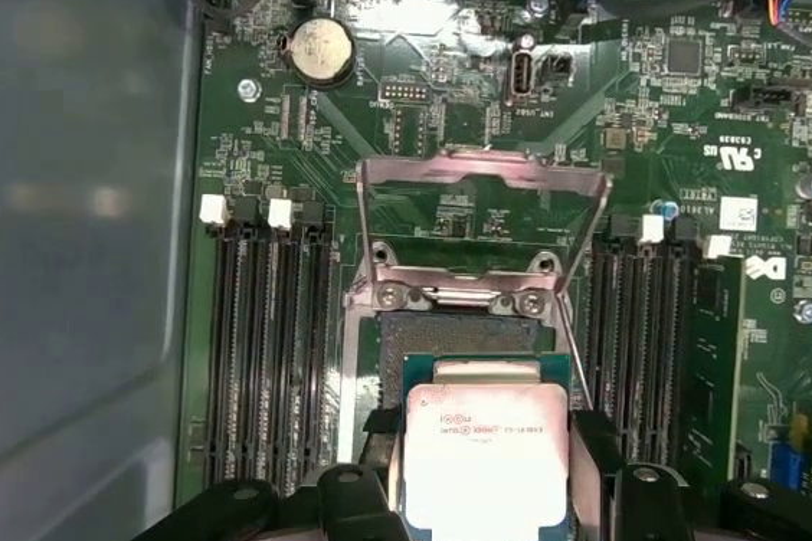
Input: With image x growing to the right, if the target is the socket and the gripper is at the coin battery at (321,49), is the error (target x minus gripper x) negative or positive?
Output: positive
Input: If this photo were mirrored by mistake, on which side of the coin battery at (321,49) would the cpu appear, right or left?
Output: left
